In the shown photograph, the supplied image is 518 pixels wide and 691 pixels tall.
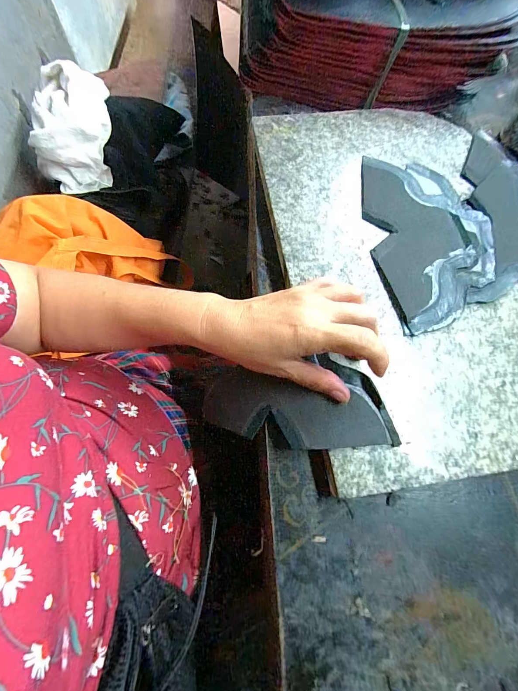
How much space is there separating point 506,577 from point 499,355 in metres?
0.164

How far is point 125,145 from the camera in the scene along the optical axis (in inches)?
21.15

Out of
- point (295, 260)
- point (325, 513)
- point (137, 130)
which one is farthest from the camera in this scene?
point (137, 130)

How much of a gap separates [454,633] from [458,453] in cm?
11.5

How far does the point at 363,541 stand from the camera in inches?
10.18

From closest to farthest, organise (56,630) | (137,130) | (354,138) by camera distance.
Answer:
(56,630) < (354,138) < (137,130)

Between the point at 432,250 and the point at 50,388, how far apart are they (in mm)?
365

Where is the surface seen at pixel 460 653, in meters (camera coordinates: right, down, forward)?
(0.132, 0.199, 0.250)

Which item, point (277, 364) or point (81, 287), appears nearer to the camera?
point (277, 364)

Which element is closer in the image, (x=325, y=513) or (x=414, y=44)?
(x=325, y=513)

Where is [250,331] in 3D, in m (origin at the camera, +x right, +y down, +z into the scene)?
(-0.008, -0.015, 0.233)

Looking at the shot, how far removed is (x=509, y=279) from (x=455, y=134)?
0.204 m

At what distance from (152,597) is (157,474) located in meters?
0.085

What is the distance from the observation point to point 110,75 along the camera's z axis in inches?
25.63

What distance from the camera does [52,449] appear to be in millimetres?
219

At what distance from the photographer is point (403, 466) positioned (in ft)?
0.846

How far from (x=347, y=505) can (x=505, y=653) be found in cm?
12.7

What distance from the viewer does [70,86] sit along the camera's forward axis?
18.81 inches

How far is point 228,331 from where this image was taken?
0.237m

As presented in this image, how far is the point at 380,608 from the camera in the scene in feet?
0.819

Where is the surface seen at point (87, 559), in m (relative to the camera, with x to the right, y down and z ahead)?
(-0.125, 0.148, 0.232)

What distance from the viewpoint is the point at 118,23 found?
3.142ft
